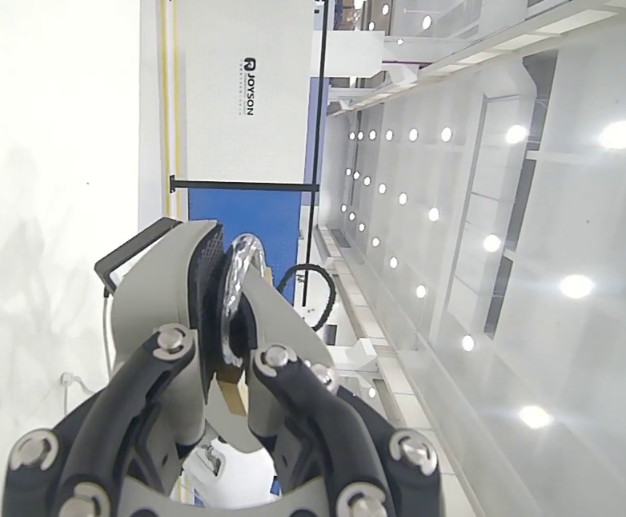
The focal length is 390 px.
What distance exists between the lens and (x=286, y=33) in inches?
103.44

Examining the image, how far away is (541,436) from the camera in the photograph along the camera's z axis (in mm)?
7772

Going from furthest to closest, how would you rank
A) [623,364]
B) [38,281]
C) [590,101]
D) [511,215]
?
[511,215], [590,101], [623,364], [38,281]

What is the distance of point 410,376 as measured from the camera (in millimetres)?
9882

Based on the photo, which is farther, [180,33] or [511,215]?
[511,215]

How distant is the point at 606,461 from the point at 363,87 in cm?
1048.7

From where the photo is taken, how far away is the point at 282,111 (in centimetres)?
282.5

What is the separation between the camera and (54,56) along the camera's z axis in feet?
0.89

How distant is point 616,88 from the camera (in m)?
7.21

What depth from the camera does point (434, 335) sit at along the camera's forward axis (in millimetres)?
9990

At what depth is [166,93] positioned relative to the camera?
2.66 meters

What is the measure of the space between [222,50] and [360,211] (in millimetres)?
9812

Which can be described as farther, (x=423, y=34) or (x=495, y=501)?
(x=423, y=34)

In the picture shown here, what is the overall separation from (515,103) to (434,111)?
6.871 ft

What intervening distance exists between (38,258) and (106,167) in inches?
6.09

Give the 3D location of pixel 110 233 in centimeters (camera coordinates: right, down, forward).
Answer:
(-24.2, -3.1, 42.5)

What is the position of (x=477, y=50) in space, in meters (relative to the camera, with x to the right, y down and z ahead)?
(3.537, -4.514, 9.019)

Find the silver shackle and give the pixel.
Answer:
(244,252)
